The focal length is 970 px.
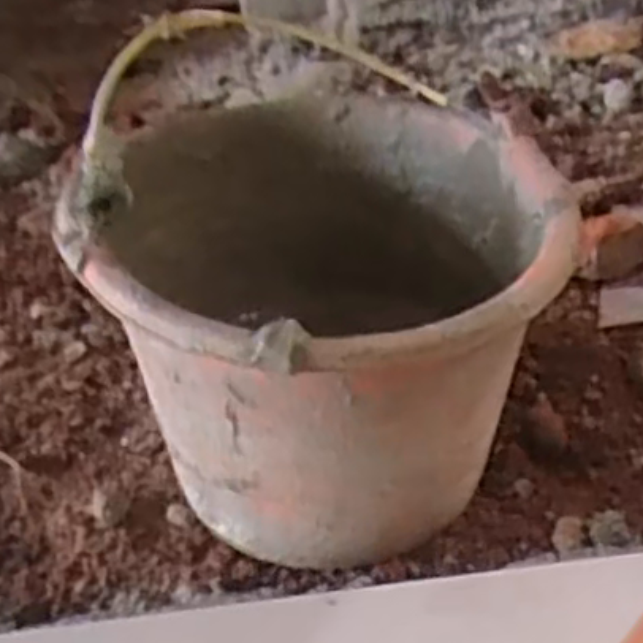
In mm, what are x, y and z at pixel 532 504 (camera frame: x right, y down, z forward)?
(130, 113, 583)

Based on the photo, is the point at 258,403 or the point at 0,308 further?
the point at 0,308

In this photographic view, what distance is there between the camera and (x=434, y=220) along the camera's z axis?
25.49 inches

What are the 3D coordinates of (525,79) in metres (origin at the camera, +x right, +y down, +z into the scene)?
(0.238, -0.281, 1.125)

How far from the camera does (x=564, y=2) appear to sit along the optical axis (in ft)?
3.999

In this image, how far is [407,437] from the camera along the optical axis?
462mm

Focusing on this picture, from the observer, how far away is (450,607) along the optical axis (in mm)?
479

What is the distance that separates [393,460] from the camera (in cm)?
47.2

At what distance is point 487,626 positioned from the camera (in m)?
0.464

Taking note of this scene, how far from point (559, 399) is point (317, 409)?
0.248 meters

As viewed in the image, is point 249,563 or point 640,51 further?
point 640,51

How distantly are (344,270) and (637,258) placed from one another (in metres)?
0.259

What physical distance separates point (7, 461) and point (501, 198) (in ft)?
1.268

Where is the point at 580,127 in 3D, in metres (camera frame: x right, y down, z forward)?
(0.276, -0.206, 1.020)

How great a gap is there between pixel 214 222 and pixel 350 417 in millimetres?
243

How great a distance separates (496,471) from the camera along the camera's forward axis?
23.53 inches

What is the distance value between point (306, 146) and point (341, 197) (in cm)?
4.2

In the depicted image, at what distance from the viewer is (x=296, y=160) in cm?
63.2

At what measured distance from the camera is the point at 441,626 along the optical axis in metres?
0.469

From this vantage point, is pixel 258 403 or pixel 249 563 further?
pixel 249 563

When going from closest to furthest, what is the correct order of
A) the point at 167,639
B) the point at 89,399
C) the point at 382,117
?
the point at 167,639, the point at 382,117, the point at 89,399

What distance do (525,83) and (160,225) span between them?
0.626 m

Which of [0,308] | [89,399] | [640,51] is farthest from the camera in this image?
[640,51]
